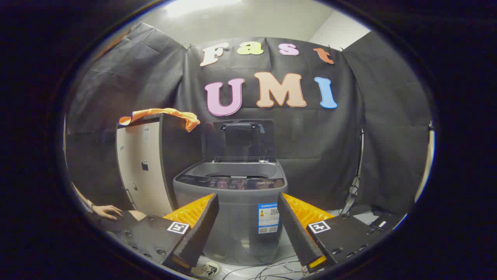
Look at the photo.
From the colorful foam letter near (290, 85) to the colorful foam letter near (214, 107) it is 54.8 centimeters.
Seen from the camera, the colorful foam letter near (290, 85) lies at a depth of 73.9 centimeters.
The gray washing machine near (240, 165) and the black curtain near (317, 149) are 54.2 centimeters apart.
